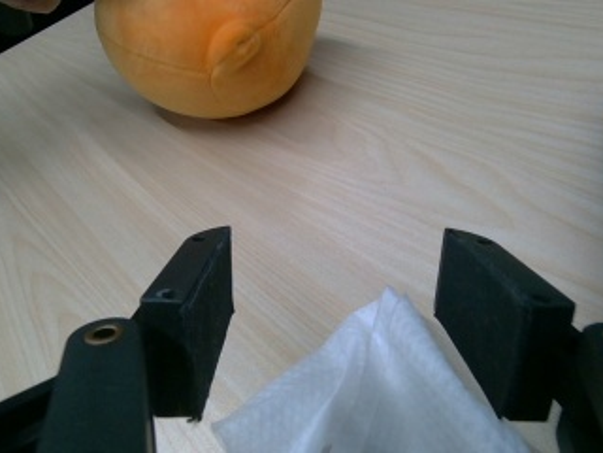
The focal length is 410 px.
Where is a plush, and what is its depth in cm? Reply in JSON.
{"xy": [211, 55], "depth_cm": 21.6}
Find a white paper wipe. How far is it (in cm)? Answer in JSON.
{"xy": [372, 397], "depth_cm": 12.9}
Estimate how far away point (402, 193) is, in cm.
20.4
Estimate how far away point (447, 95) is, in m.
0.24
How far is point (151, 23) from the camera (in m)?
0.21
